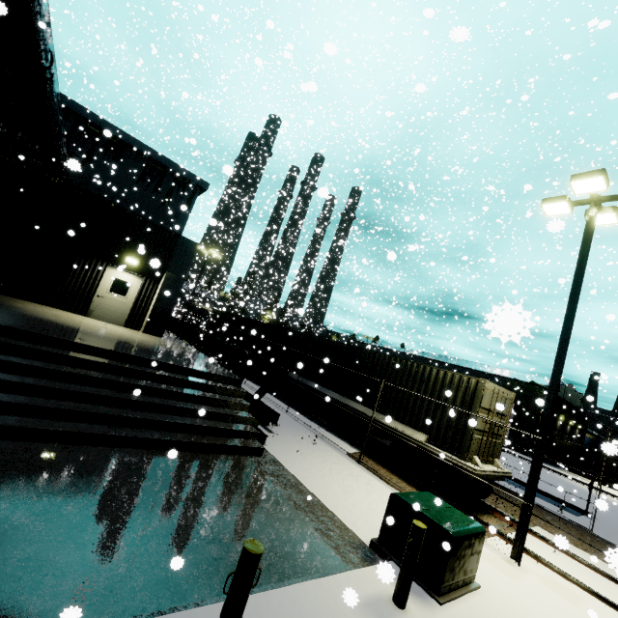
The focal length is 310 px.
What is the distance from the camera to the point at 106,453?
616 cm

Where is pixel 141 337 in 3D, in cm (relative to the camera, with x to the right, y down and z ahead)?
(-701, 119, 1294)

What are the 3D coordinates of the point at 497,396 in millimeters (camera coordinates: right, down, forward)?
(6410, 2967, 10492)

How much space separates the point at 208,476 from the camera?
6.61 m

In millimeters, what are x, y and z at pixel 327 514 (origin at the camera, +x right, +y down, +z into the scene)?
(413, 4506, 6785)

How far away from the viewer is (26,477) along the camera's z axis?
187 inches

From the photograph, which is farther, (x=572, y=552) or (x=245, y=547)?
(x=572, y=552)

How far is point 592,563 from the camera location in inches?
354

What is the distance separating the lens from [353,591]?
2.75 metres

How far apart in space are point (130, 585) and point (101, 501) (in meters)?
1.67

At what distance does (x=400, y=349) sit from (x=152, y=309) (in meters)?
47.2

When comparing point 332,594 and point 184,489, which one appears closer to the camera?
point 332,594

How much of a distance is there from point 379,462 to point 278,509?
6782 mm

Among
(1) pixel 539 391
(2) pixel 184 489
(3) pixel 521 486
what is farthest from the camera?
(1) pixel 539 391

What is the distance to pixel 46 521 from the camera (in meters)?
4.05

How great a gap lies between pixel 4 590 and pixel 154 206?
3104cm

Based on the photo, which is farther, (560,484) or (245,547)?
(560,484)

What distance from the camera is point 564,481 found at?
26.2m

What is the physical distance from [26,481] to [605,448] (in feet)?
28.3

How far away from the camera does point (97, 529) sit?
166 inches

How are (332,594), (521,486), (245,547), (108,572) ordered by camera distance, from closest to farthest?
(245,547) → (108,572) → (332,594) → (521,486)

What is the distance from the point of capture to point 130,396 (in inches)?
304

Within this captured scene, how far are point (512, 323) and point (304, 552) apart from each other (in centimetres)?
603
